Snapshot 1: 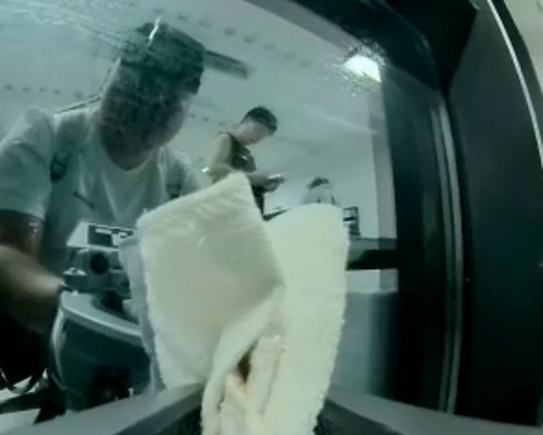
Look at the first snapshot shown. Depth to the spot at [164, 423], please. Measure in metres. Maybe 0.066 metres.
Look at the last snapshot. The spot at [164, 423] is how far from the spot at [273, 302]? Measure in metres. Best guess: 0.053 metres.
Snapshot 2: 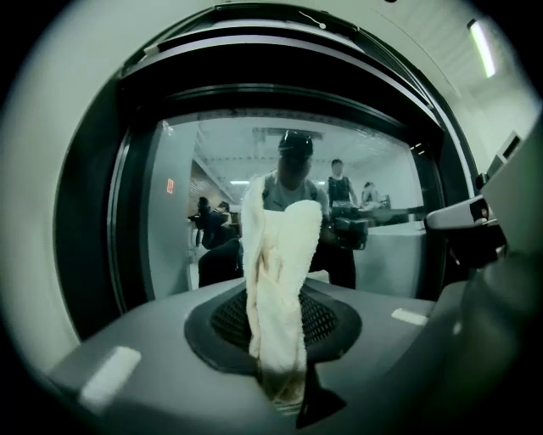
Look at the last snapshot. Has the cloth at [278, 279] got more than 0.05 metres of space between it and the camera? Yes
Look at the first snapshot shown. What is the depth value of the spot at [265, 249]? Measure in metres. 0.098 metres or so.
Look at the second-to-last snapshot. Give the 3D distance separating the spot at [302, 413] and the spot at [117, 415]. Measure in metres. Just about 0.057 metres.
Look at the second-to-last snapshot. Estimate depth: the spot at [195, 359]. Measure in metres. Roughly 0.094 metres.
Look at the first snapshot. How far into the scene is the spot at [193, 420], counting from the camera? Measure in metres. It's about 0.079 metres away.
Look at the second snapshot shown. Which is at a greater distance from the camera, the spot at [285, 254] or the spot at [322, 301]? I'd go with the spot at [285, 254].
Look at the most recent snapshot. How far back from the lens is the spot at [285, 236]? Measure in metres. Approximately 0.097 metres.
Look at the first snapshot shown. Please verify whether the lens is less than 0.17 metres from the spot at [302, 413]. Yes
